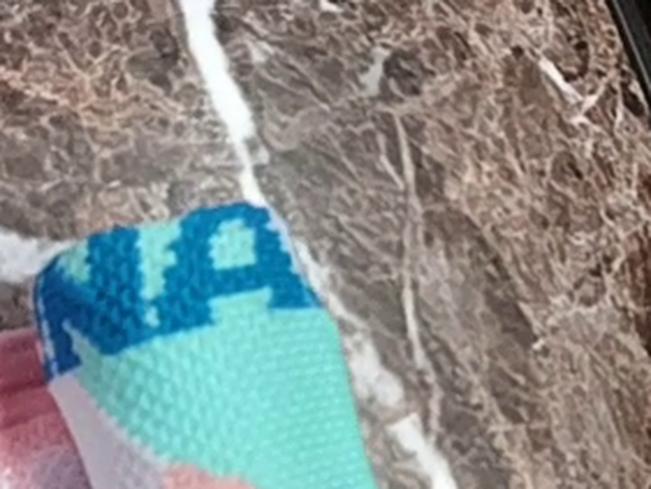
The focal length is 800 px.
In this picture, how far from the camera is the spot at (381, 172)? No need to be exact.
0.13 m or so.
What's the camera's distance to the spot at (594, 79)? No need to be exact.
Its depth is about 0.16 m.
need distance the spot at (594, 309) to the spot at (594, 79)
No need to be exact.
Around 0.05 m.
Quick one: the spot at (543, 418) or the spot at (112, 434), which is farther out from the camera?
Farther: the spot at (543, 418)
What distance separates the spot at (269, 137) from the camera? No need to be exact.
That's 0.12 m.
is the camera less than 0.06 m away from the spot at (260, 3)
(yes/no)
No
